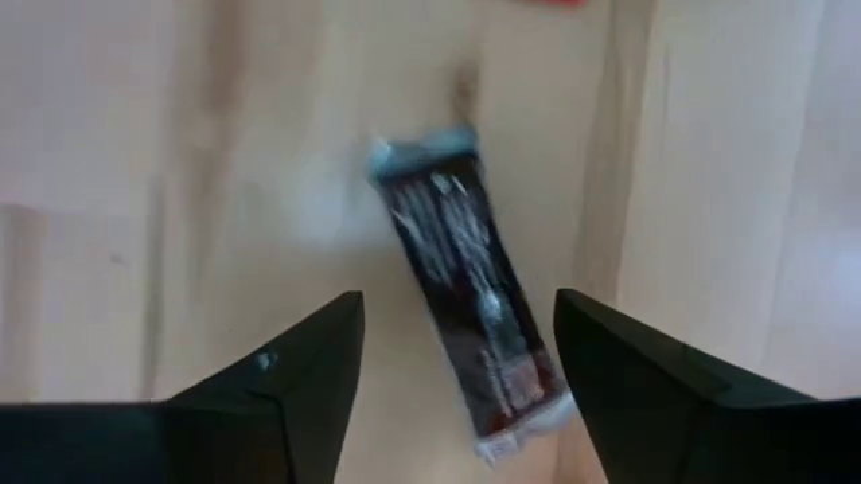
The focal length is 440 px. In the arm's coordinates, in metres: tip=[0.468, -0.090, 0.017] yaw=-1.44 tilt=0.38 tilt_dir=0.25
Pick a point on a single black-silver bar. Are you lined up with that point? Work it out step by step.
Single black-silver bar: pixel (468, 312)
Spot straight below the gripper: (470, 311)
Gap right in the image ≈ -0.001 m
Gap up in the image ≈ 0.000 m
Image right, in the arm's axes = (cos(yaw), sin(yaw)) = (cos(-1.44), sin(-1.44)) = (0.130, -0.991)
Image up, in the arm's axes = (-sin(yaw), cos(yaw)) = (0.991, 0.130)
Move = gap right × image right + gap up × image up = -0.001 × (0.130, -0.991) + 0.000 × (0.991, 0.130) = (0.000, 0.001) m
New position = tip + move = (0.468, -0.090) + (0.000, 0.001) = (0.468, -0.089) m
Distance to move = √(0.000² + 0.001²) = 0.001 m
Lined up (within 0.02 m)? 0.001 < 0.02, so yes
